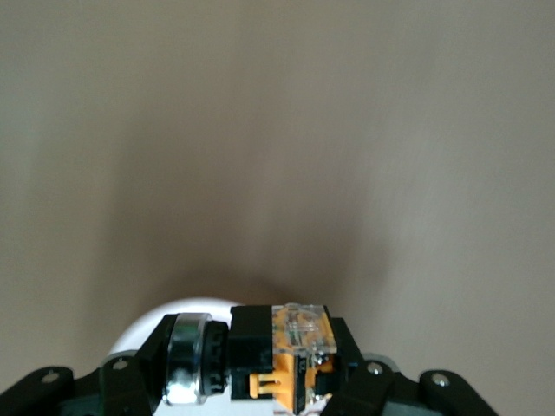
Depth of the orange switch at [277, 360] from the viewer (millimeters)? 121 mm
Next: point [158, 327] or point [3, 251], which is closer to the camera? point [158, 327]
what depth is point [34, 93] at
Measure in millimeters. 299 mm
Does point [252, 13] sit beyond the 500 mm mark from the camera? no
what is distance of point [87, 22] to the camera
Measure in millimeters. 291 mm
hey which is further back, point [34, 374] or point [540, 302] point [540, 302]
